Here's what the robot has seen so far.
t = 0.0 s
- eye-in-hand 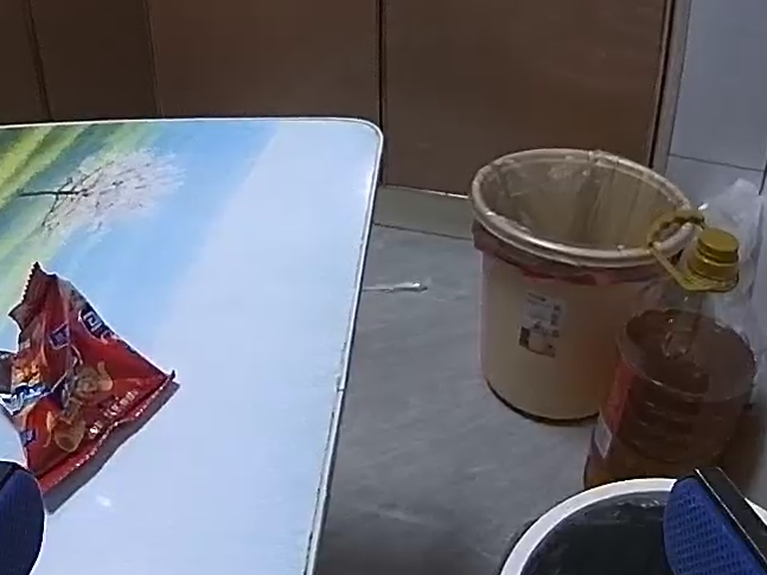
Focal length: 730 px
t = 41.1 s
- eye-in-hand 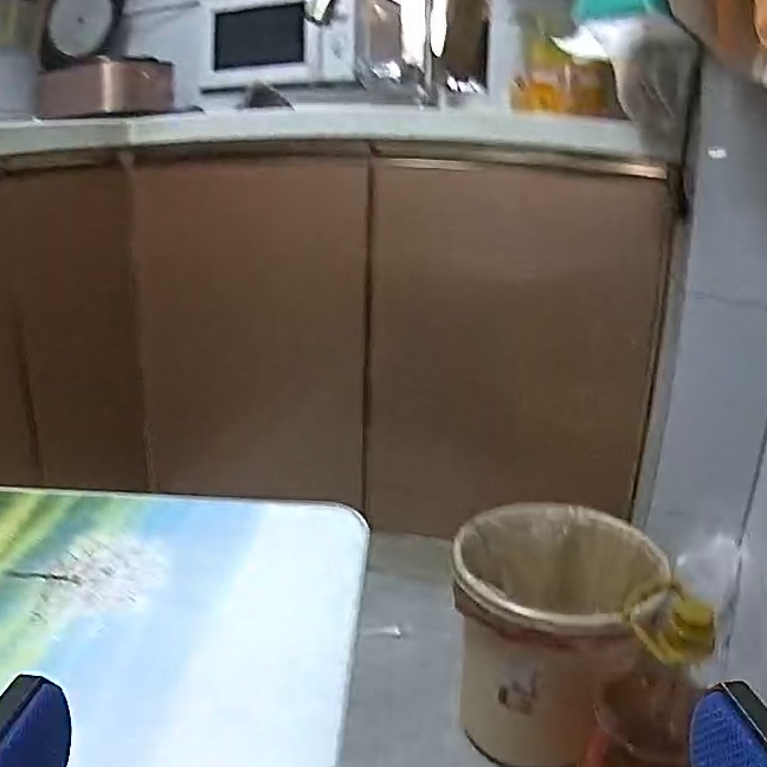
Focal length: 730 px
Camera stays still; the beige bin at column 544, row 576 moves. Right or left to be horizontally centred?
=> left
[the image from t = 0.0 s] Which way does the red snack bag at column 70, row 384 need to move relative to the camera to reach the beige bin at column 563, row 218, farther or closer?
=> farther
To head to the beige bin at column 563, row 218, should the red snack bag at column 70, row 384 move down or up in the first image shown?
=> up
